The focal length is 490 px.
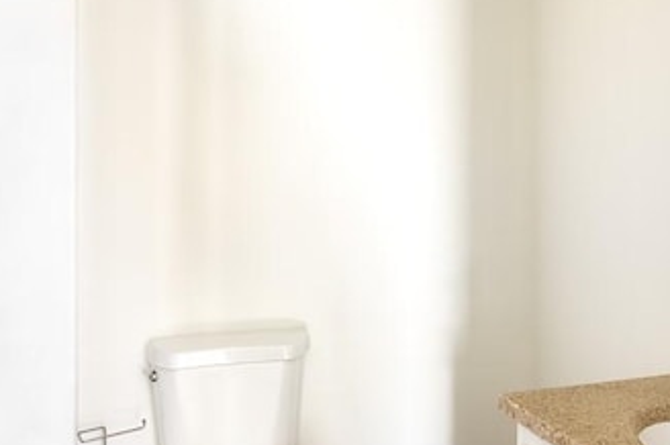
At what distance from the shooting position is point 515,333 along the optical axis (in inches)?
70.3

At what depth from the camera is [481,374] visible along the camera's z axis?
1.75 metres

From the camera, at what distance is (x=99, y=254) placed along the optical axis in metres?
1.48

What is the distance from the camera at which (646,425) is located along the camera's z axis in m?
0.85

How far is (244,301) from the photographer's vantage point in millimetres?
1564

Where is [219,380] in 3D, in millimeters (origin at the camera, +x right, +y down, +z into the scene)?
(-317, 446, 1397)

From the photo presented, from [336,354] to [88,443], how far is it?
2.51ft

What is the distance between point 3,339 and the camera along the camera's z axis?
4.61 feet

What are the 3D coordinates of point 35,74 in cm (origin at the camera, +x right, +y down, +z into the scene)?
(-83, -41, 143)

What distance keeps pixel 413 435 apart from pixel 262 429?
57cm

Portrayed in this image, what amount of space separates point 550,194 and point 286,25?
107 cm

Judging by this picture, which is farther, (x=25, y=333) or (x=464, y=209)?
(x=464, y=209)

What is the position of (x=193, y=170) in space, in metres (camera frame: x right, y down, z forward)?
(-0.43, -0.16, 1.54)

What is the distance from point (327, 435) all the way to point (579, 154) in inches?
49.0

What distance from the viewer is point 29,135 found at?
55.9 inches

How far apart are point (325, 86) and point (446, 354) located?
101 centimetres

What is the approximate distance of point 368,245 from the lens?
1657mm

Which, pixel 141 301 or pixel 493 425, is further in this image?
pixel 493 425

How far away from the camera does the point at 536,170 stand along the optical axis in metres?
1.79

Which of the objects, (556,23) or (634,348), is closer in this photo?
(634,348)

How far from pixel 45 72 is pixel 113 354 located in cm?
82
